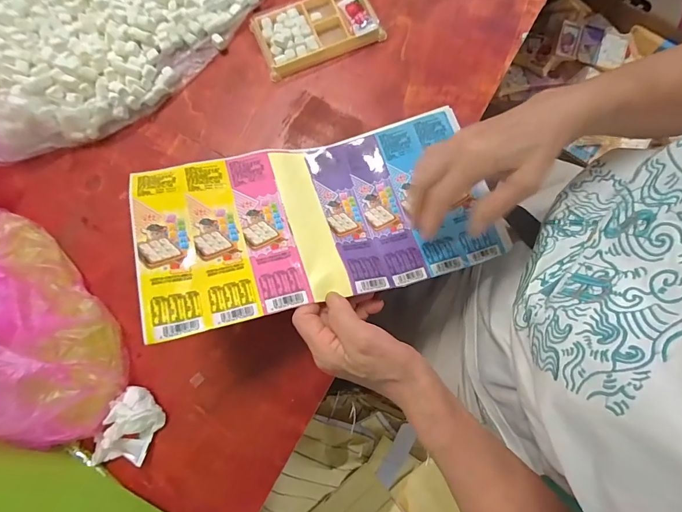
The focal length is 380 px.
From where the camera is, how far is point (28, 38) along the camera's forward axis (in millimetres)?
430

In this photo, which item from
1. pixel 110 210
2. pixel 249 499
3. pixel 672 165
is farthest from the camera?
pixel 110 210

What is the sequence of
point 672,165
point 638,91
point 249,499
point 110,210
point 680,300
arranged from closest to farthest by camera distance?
point 680,300 < point 672,165 < point 638,91 < point 249,499 < point 110,210

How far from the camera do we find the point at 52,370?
346 mm

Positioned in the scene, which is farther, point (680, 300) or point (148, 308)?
point (148, 308)

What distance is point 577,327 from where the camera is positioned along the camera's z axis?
8.57 inches

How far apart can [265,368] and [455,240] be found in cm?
23.3

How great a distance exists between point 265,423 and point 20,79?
43.4 centimetres

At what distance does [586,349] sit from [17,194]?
1.825 feet

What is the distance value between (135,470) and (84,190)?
11.63 inches

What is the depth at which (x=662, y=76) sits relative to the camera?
27.8 cm

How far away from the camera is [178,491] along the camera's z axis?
0.376m

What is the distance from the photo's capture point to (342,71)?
0.429m

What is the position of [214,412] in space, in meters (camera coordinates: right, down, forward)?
(-0.121, 0.153, 0.381)

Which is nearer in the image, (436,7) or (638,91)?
(638,91)

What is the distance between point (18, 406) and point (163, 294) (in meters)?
0.162

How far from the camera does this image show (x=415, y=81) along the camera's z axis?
42.0 cm

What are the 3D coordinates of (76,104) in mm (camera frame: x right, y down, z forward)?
(-276, -160, 424)

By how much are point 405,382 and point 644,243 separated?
0.187 metres

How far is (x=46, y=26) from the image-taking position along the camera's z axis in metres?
0.439

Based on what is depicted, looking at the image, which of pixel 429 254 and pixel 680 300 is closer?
pixel 680 300

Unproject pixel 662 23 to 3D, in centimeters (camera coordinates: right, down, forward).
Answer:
(60.2, -43.5, 65.5)

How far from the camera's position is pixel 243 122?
43.3cm
